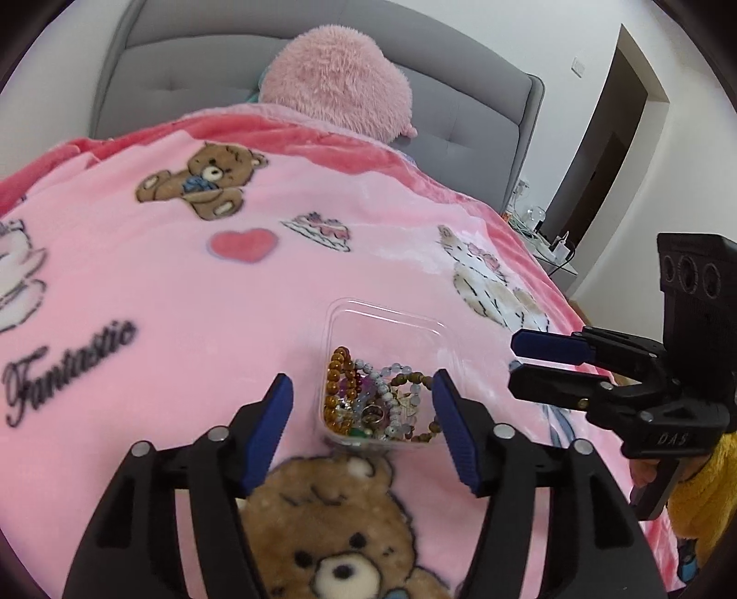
Prompt: how far the spot at 137,318 from the spot at 516,172
A) 190 centimeters B) 114 centimeters C) 317 centimeters D) 526 centimeters
Response: B

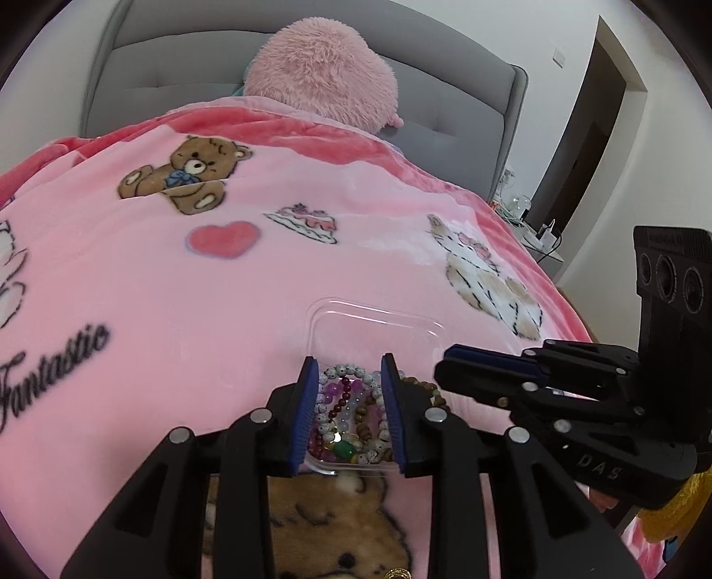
Prompt: how far the spot at 507,303 from the spot at 404,210
A) 52 centimeters B) 252 centimeters C) 24 centimeters D) 115 centimeters
Response: C

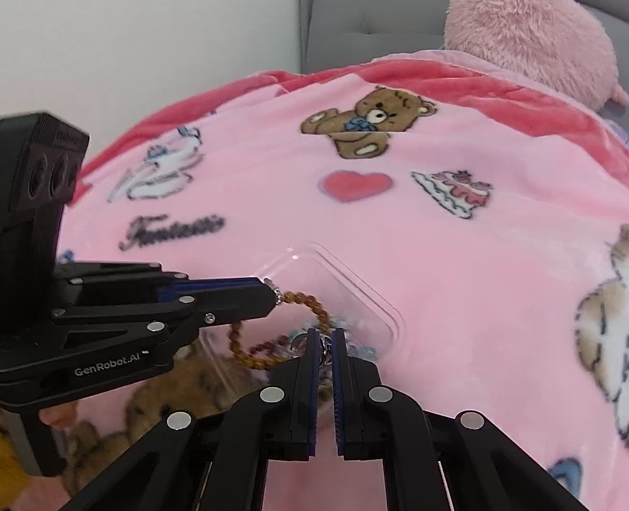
Prompt: how far the spot at 210,384 from the spot at 275,147
A) 15 centimeters B) 9 centimeters C) 23 centimeters D) 35 centimeters
Response: D

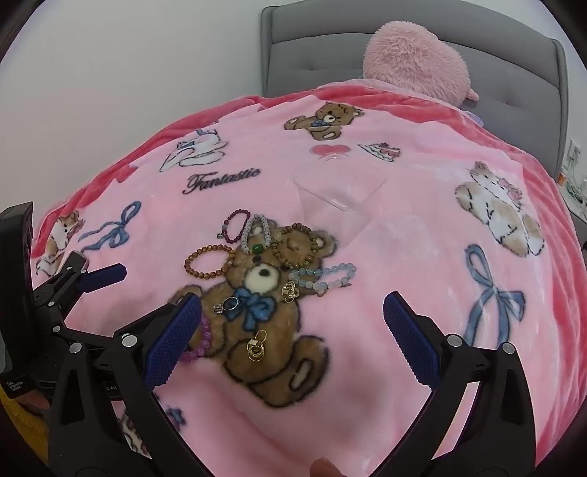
Prompt: how far the spot at 204,148 from the spot at 414,358
A) 60 centimeters B) 28 centimeters C) 13 centimeters
Response: A

